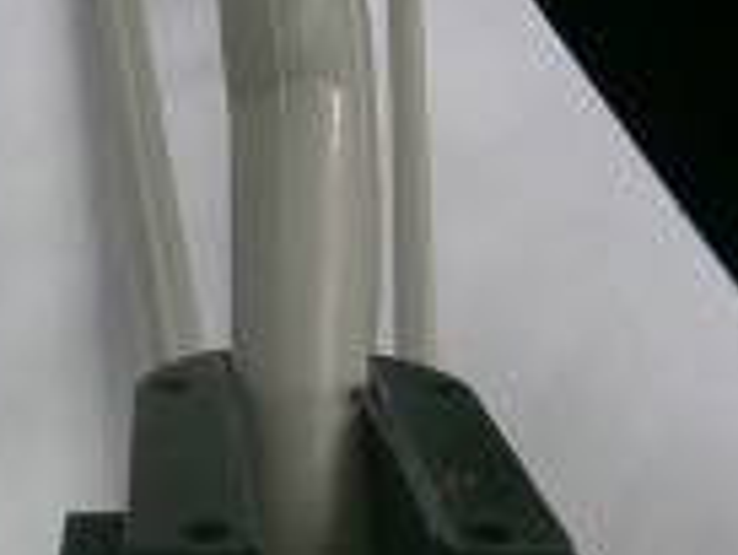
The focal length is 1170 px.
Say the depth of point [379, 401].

I'd say 10.6 cm.

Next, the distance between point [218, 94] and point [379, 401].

roughly 18.2 cm

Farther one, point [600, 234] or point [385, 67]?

Looks like point [600, 234].

